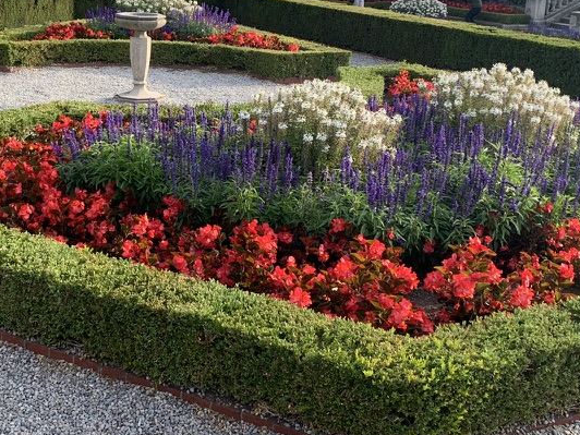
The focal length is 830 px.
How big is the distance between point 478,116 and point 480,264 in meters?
2.74

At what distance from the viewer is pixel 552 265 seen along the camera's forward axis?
5.58 m

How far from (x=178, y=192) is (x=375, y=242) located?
1.71 metres

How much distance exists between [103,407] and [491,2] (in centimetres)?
2472

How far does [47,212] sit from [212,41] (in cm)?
878

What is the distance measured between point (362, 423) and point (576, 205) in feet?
10.5

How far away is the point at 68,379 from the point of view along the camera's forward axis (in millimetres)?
4610

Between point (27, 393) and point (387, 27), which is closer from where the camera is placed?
point (27, 393)

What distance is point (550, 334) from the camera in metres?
4.55

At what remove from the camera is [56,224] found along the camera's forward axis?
6.00m

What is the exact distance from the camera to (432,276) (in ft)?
17.0

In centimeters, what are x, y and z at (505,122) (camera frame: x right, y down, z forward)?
(195, -87, 770)

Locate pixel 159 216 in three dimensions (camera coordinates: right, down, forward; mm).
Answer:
(-1009, -9, 6371)

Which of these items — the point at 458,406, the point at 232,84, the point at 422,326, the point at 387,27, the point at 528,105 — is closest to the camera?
the point at 458,406

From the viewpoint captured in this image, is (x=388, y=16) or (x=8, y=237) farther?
(x=388, y=16)

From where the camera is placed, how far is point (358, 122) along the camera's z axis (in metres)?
6.88

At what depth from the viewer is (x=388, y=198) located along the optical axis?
20.0ft

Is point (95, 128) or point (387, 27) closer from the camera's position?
point (95, 128)

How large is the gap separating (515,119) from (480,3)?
1459 cm

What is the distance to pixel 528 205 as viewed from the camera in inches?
245

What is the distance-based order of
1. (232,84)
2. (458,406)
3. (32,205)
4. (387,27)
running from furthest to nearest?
(387,27) > (232,84) > (32,205) > (458,406)

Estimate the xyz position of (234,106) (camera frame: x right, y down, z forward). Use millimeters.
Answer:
(-580, -1170, 8650)

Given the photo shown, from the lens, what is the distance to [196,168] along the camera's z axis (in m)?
6.32
